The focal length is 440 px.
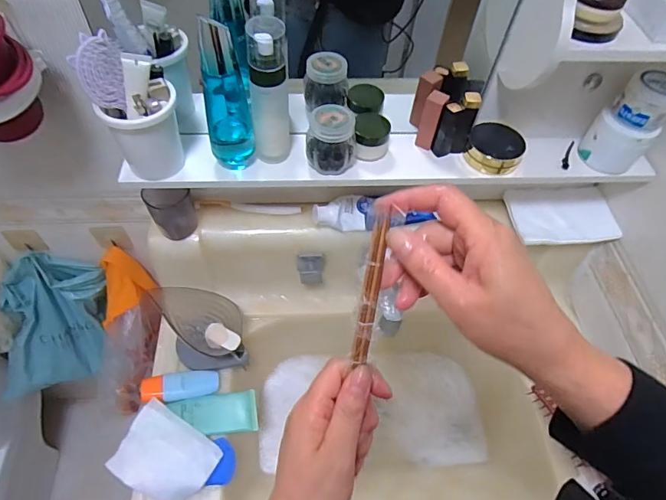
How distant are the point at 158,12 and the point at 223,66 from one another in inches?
5.46

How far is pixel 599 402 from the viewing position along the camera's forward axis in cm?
23.9

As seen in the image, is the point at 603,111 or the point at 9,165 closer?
the point at 603,111

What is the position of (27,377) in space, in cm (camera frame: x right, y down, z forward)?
(-61.7, 25.7, 88.4)

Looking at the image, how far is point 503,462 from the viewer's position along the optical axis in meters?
0.71

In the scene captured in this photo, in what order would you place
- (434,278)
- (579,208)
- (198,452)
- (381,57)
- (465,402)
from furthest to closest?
(381,57) > (465,402) > (579,208) > (198,452) > (434,278)

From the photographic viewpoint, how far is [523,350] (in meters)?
0.25

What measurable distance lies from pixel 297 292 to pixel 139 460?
0.34 meters

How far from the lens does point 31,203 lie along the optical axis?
69.8 cm

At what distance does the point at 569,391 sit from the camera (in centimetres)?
24.5

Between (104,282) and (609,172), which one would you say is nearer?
(609,172)

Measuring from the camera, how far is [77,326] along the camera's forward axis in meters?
0.89

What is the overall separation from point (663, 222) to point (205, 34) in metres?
0.61

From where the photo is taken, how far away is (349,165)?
1.848 feet

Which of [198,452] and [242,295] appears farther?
[242,295]

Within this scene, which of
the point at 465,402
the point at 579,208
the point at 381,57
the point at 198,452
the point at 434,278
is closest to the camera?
the point at 434,278

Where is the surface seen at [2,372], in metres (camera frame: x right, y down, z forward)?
(-0.723, 0.268, 0.956)

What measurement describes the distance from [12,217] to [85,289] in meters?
0.18

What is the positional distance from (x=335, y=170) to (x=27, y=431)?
45.04 inches

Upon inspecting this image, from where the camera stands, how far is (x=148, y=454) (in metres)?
0.60

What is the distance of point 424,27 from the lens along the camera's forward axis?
70.08 inches

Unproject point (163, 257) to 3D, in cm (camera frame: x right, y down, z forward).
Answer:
(-25.8, 1.2, 66.9)

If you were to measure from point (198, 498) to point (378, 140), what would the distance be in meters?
0.54
